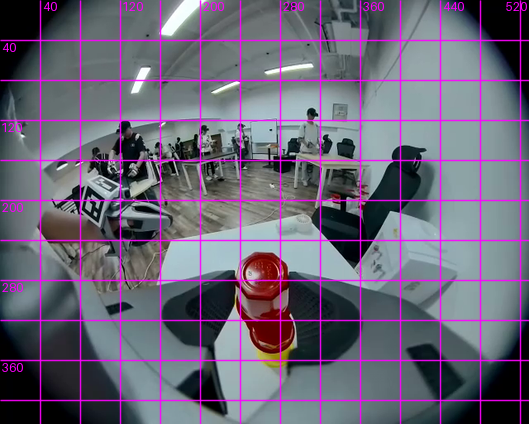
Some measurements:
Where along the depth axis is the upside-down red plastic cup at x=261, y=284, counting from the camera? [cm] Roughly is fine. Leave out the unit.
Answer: 10
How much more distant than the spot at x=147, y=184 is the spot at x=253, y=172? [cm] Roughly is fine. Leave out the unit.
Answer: 263
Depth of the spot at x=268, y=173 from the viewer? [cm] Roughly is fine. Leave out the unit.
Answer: 375
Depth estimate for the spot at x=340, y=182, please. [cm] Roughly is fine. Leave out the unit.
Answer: 295
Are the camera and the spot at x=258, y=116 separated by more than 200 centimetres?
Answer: Yes
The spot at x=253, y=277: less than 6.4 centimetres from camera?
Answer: No
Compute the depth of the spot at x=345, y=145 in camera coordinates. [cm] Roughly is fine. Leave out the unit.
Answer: 276
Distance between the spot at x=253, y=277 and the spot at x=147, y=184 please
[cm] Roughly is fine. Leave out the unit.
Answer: 203
